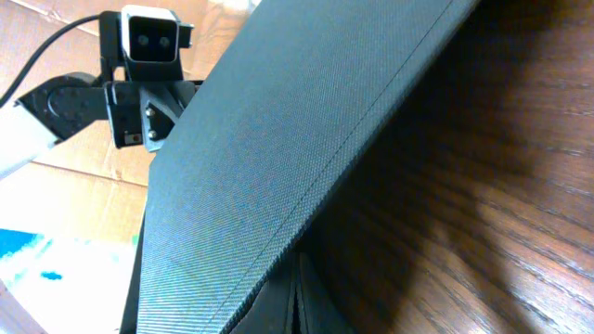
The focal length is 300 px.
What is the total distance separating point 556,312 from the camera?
0.07m

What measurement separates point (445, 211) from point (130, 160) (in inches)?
40.31

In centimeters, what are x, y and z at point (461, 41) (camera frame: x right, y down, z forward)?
(6.0, -4.5, 10.7)

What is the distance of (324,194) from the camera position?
7.3cm

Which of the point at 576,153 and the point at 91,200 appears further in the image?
the point at 91,200

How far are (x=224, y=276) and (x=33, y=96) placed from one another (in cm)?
34.0

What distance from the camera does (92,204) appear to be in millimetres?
950

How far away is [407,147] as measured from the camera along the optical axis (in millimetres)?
122

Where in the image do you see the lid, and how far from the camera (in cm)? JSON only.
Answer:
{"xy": [277, 159], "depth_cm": 9.5}

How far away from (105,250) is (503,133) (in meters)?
1.22

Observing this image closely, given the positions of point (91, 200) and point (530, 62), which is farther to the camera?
point (91, 200)

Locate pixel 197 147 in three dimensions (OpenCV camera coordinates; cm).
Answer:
(-5.2, -1.0, 16.2)

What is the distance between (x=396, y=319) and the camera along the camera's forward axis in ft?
0.37

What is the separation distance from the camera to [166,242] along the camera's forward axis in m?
0.13

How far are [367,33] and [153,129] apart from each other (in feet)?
0.79

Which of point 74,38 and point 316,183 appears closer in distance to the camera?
point 316,183

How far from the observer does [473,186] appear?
95 millimetres

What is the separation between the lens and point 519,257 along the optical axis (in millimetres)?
80
